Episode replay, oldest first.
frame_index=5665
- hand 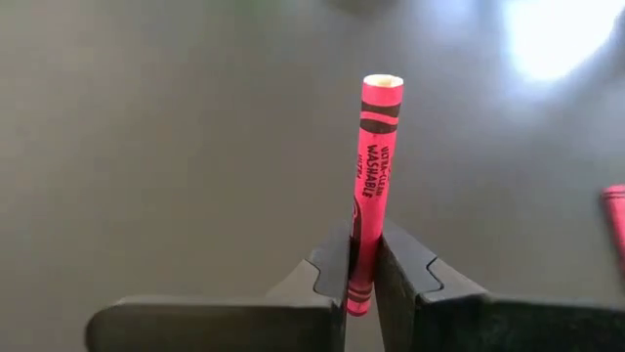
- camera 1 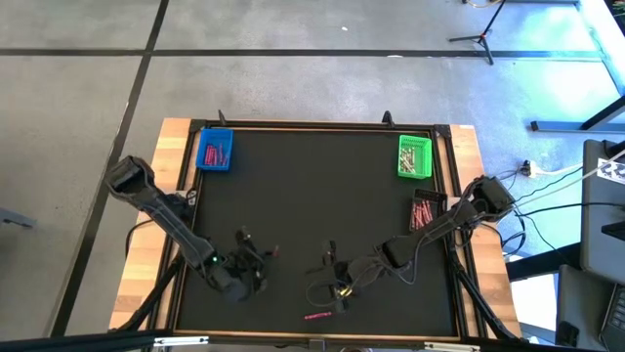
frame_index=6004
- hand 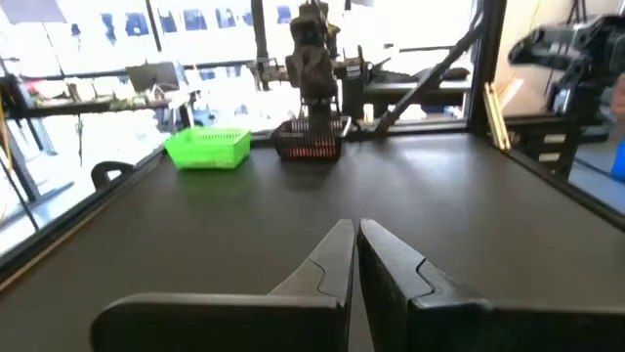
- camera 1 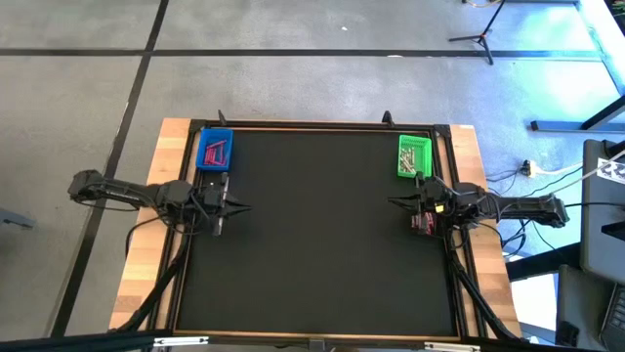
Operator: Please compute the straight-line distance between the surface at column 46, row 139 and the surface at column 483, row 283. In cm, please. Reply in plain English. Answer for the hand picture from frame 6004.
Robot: That's roughly 392.8 cm.
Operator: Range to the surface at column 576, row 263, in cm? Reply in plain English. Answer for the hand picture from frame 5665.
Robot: Around 21.1 cm.
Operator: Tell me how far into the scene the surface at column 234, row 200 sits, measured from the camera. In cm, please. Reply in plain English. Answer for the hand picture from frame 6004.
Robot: Roughly 49.8 cm.
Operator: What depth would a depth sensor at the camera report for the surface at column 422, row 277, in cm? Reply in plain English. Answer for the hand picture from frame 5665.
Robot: About 6.4 cm from the camera.
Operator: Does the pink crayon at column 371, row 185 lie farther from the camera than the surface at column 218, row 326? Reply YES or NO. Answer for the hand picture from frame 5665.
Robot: YES
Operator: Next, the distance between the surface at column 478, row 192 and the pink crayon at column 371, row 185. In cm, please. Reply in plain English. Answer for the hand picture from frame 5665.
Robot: Somewhere around 19.3 cm.
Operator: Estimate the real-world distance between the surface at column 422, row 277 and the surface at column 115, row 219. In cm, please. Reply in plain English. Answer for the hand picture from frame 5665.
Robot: My estimate is 20.8 cm.
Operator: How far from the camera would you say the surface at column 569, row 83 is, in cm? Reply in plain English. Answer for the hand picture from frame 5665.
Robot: Roughly 33.1 cm from the viewpoint.
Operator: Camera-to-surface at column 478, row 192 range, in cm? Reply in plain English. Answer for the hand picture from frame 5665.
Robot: Its depth is about 24.0 cm.
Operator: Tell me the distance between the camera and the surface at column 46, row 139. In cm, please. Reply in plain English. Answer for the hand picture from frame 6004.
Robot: Estimated at 303.9 cm.
